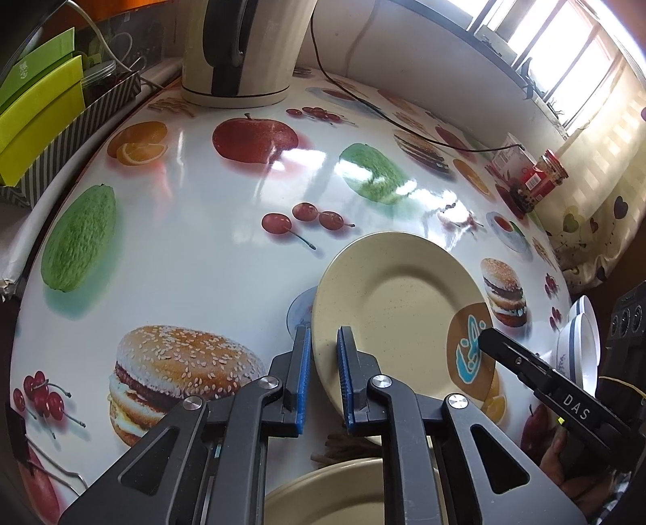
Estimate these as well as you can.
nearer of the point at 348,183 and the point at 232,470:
point at 232,470
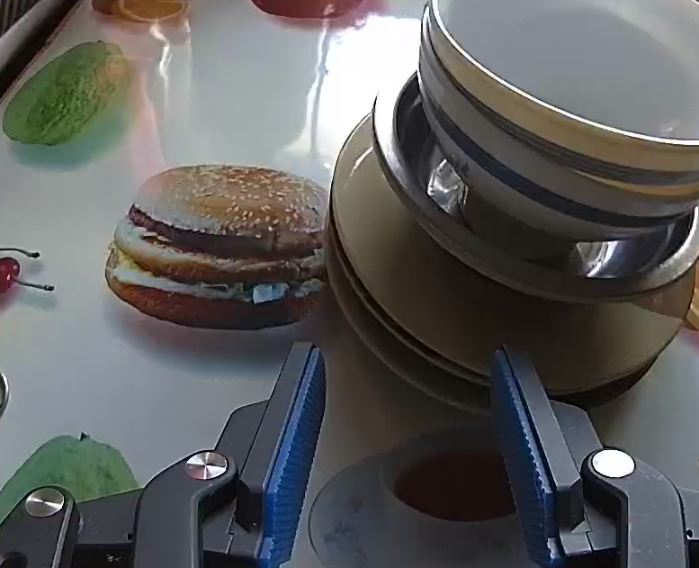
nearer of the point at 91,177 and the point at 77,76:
point at 91,177
